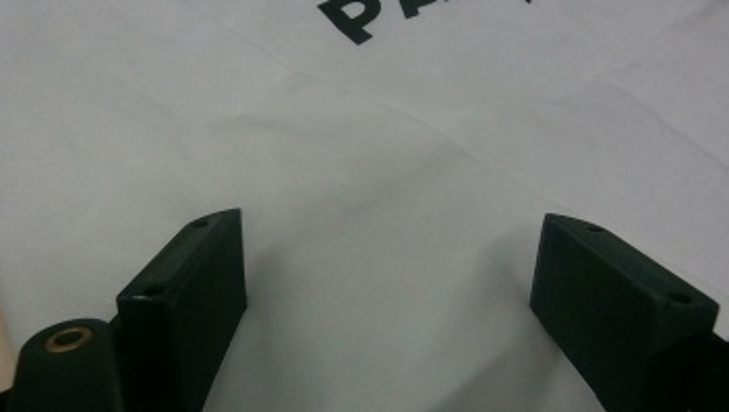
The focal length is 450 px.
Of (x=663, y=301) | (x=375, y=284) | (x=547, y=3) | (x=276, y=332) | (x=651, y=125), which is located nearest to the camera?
(x=663, y=301)

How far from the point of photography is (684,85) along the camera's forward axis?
0.469ft

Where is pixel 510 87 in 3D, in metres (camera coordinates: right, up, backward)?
(0.044, 0.036, -0.139)

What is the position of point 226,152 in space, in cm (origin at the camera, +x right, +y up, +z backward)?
(-3.8, 1.5, -12.2)

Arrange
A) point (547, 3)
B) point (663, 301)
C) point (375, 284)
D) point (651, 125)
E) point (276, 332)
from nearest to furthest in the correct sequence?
1. point (663, 301)
2. point (276, 332)
3. point (375, 284)
4. point (651, 125)
5. point (547, 3)

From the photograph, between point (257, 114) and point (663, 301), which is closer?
point (663, 301)

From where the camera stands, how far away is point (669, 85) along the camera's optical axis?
14.3cm

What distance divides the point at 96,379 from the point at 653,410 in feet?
0.252

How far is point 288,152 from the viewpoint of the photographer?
0.121 meters

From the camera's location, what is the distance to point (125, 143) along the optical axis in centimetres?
12.1

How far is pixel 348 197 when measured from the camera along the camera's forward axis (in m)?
0.117

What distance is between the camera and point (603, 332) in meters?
0.074

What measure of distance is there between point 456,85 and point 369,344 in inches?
3.23

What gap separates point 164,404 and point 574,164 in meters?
0.115

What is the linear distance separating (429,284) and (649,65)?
0.347 ft

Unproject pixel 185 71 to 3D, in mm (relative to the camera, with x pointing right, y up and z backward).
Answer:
(-55, 41, -135)

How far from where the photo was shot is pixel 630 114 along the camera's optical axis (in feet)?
0.449

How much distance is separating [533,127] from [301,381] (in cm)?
9.6

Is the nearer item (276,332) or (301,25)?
(276,332)

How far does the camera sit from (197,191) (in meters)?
0.106

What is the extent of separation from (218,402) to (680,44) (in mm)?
173

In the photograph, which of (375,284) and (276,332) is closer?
(276,332)

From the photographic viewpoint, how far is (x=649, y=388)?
67 mm
